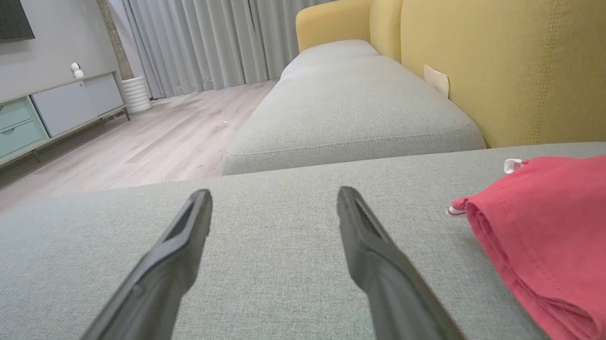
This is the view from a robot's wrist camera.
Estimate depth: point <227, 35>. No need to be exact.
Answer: 3.62 metres
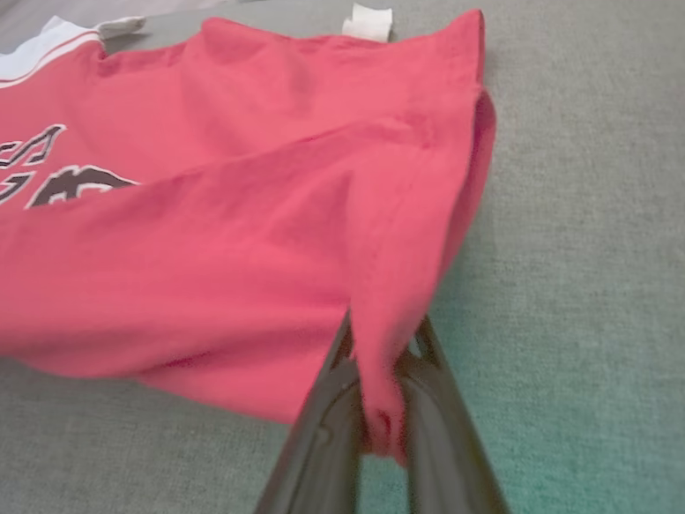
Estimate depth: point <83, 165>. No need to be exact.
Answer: 0.23 metres
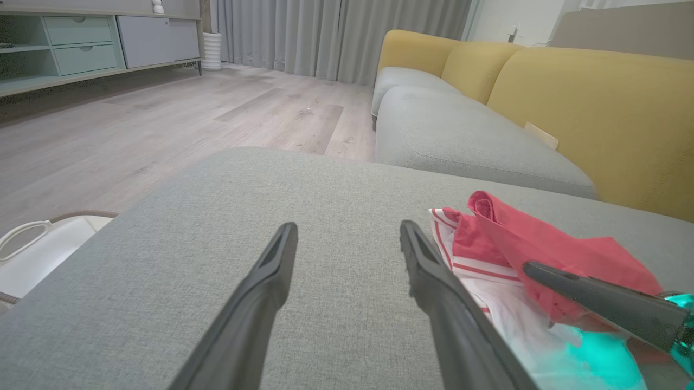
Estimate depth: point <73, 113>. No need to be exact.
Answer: 1.41 metres
